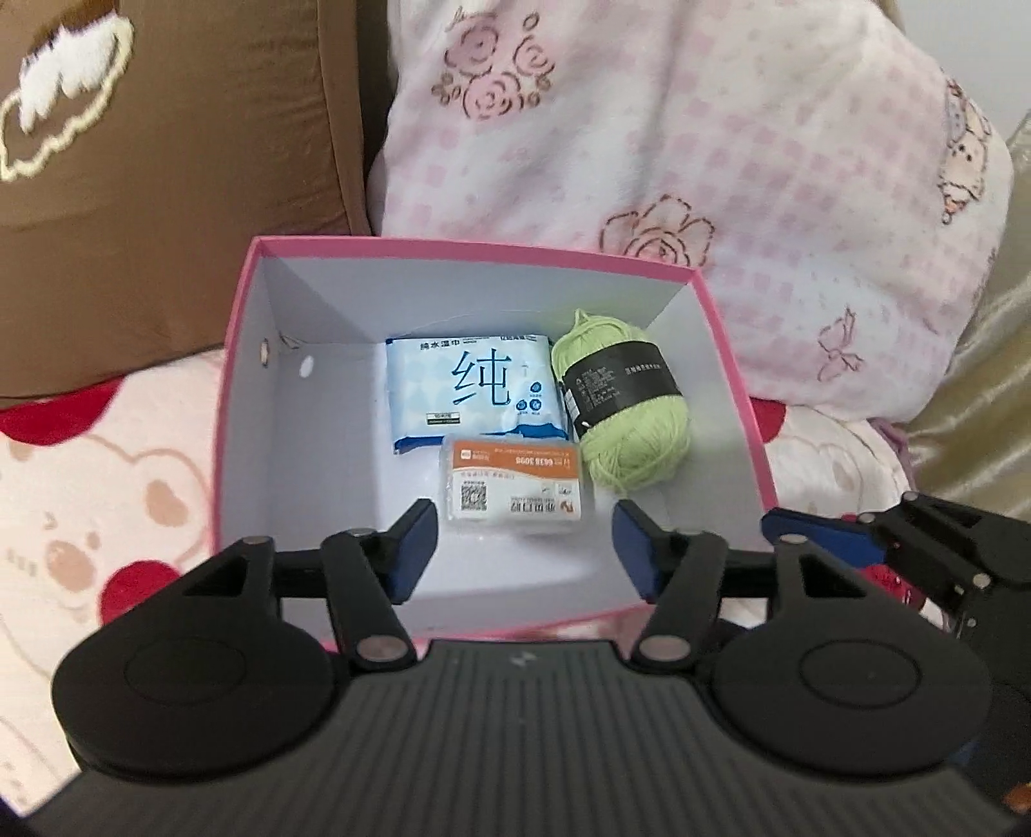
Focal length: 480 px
Give me the width of the small orange-labelled case at <513, 483>, please.
2.1 inches

Give me the width of the green yarn ball at <629, 417>, please.
2.8 inches

Please tell me the depth of the pink box at <240, 360> as seen from the camera.
8.3 inches

Which one is physically bigger: the green yarn ball at <629, 417>, or the small orange-labelled case at <513, 483>?
the green yarn ball

